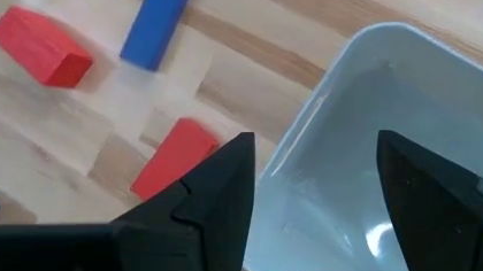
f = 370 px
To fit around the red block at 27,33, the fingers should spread 1.5 inches.
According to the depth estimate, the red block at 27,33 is 10.3 inches from the camera.
